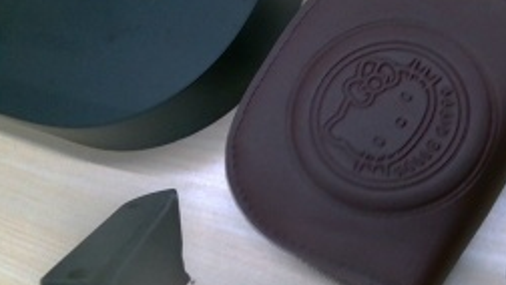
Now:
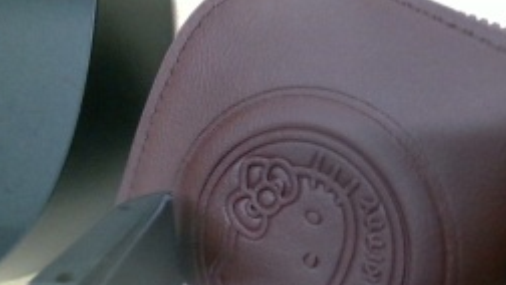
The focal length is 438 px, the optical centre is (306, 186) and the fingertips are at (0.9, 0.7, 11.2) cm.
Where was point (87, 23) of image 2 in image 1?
out of view
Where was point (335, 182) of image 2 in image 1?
[425, 77]
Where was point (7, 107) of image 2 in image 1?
[168, 31]
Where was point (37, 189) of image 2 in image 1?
[174, 86]
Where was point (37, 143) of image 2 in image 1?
[185, 57]
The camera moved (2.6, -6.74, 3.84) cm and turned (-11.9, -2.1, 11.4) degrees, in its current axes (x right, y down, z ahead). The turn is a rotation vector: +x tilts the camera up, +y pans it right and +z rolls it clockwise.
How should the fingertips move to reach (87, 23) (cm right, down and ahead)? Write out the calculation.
In image 1: out of view, so can't triangulate
Depth ≈ 12.9 cm
Right of the camera = (x - centre x) * depth / focal length = (87 - 306) * 12.9 / 438 = -6.5 cm
Down from the camera = (y - centre y) * depth / focal length = (23 - 186) * 12.9 / 438 = -4.8 cm
Offset = (right, down, depth) - fingertips = (-6.5, -4.8, 12.9) - (0.9, 0.7, 11.2) = (-7.4, -5.5, 1.7) cm
If I closed now, would that point be between the fingertips? no
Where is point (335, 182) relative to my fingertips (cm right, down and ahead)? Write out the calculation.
In image 1: (425, 77)
Lens distortion: small
Without the rotation = (425, 77) rotated by (11.9, 2.1, -11.4) degrees = (417, -54)
Shift in y = -54 - 182 = -236 px
Pixels from centre = -54 - 186 = -240 px
Depth = (focal length * move down - pixels from centre * move ahead) / shift = (438 * (-6.74) - (-240) * 3.84) / (-236) = (-2952.12 - (-921.6)) / (-236) = -2030.52 / (-236) = 8.6 cm
Right of the camera = (x - centre x) * depth / focal length = (335 - 306) * 8.6 / 438 = 0.6 cm
Down from the camera = (y - centre y) * depth / focal length = (182 - 186) * 8.6 / 438 = -0.1 cm
Offset = (right, down, depth) - fingertips = (0.6, -0.1, 8.6) - (0.9, 0.7, 11.2) = (-0.3, -0.8, -2.6) cm
If I closed now, would that point be between the fingertips? maybe
